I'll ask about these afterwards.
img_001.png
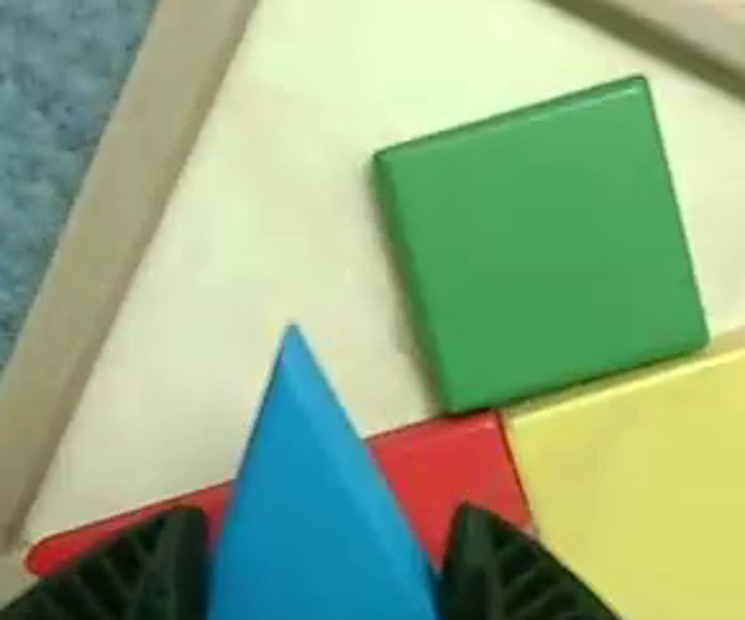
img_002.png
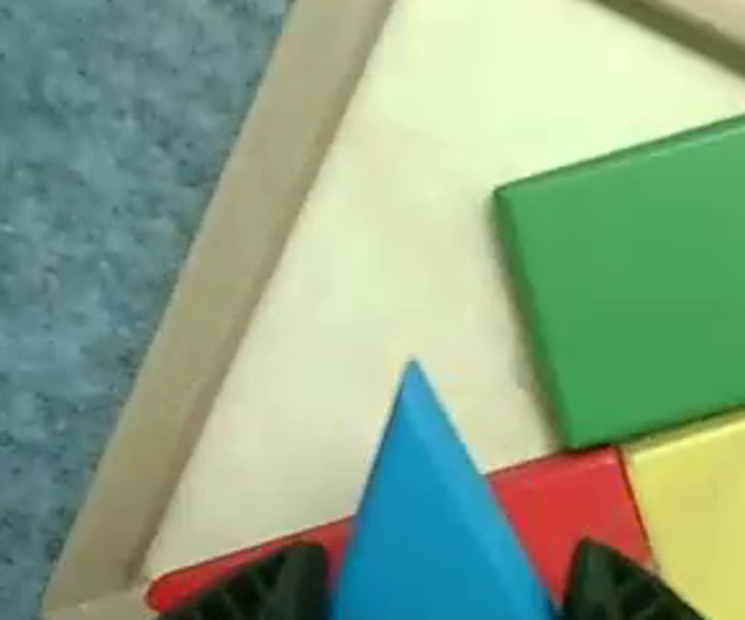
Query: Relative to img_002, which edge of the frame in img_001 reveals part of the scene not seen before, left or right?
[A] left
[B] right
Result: [B] right
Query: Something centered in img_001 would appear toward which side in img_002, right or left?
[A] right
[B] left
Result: [A] right
